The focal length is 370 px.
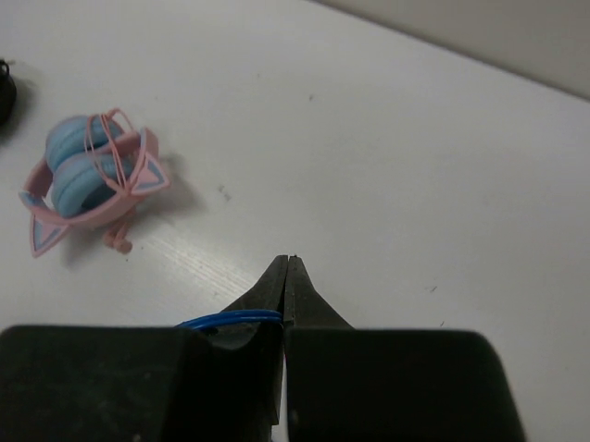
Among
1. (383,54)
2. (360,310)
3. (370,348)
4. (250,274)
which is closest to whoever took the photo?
(370,348)

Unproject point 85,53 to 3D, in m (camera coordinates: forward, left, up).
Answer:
(0.533, 0.308, 0.247)

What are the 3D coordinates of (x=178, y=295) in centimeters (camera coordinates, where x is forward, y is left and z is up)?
(40.8, 13.0, -8.3)

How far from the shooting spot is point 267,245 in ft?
1.361

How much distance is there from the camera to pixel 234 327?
79 mm

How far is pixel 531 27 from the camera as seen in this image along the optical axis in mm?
388

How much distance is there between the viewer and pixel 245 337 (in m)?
0.069

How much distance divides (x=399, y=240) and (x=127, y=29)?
49.8 centimetres

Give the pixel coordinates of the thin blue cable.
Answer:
[234,318]

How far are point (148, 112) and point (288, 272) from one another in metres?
0.446

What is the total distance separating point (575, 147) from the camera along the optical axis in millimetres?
409

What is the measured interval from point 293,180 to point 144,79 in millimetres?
267

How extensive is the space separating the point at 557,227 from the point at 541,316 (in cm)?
9.9

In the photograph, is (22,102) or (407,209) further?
(22,102)

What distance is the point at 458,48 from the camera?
1.514 feet

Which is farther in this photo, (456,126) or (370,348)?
(456,126)

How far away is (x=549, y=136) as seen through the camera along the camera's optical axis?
41.6cm

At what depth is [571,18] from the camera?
0.359 meters
